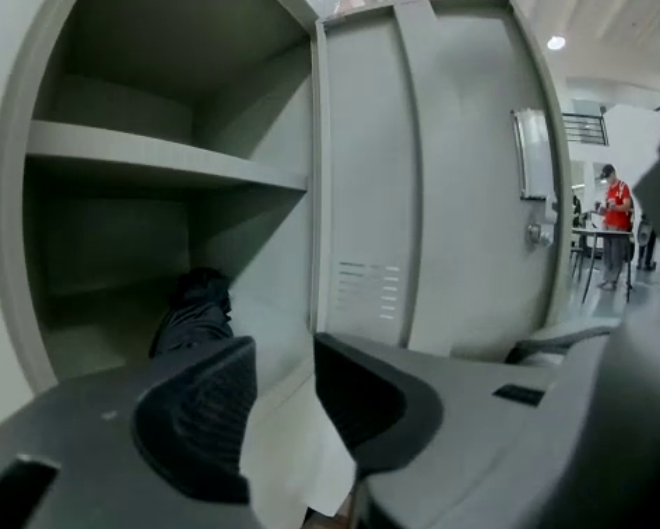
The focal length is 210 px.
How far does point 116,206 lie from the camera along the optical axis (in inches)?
11.09

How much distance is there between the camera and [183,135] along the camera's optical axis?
1.194 feet

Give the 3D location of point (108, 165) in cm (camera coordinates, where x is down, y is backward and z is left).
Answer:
(-6.1, -8.2, 14.5)

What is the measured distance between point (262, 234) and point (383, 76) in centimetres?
28.5

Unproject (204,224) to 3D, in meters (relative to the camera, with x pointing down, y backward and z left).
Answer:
(-0.084, -0.408, 0.276)

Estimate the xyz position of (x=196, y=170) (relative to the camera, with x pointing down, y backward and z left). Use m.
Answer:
(-0.073, -0.133, 0.104)

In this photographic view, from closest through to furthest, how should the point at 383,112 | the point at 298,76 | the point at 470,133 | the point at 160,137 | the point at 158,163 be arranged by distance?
the point at 158,163, the point at 470,133, the point at 383,112, the point at 298,76, the point at 160,137

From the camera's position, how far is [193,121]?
370mm

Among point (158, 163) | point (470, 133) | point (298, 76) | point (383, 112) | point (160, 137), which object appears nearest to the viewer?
point (158, 163)

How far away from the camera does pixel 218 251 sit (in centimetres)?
39.9

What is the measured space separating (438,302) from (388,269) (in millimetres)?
61

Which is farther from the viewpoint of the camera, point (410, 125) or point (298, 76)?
point (298, 76)

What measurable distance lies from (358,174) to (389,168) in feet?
0.109

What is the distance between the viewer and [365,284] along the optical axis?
0.244 meters

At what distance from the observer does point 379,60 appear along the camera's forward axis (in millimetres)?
175

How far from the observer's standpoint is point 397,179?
207 mm

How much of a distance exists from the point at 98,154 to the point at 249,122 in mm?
303

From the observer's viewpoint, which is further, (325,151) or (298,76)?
(298,76)

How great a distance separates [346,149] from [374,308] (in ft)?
0.597

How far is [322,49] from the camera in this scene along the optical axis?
0.178m

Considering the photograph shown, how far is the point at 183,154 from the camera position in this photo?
0.119 m

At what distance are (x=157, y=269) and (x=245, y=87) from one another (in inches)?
17.41

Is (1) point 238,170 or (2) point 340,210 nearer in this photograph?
(1) point 238,170
